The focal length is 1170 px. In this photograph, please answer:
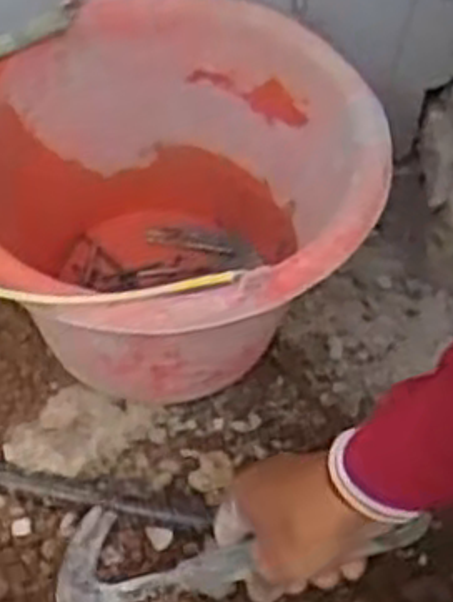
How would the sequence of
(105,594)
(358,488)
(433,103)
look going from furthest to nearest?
(433,103), (105,594), (358,488)

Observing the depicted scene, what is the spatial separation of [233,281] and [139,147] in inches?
10.93

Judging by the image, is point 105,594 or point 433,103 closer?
point 105,594

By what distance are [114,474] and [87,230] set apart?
0.23 metres

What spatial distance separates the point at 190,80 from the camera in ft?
2.94

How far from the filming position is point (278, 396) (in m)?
0.92

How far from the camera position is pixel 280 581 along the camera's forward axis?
0.69 meters

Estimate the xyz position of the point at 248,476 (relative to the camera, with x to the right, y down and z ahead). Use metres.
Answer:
(0.013, 0.104, 0.692)

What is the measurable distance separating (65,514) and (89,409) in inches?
3.80

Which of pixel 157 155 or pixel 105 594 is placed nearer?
pixel 105 594

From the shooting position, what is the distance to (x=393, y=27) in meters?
0.91

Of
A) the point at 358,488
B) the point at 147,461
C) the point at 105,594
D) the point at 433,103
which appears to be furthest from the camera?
the point at 433,103

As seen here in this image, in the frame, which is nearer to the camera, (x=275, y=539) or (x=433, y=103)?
(x=275, y=539)

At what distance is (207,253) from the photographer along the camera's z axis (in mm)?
978

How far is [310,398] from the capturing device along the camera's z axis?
926 mm

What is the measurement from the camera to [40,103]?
863 millimetres

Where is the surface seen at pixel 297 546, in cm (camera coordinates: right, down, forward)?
(3.9, 13.8, 65.9)

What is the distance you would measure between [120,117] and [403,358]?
0.980ft

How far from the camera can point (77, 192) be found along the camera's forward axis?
3.108ft

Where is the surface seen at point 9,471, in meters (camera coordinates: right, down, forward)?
(-0.157, 0.124, 0.835)

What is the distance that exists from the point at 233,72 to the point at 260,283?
242 millimetres

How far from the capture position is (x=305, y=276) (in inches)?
28.30

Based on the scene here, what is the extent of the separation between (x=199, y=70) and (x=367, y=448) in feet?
1.27
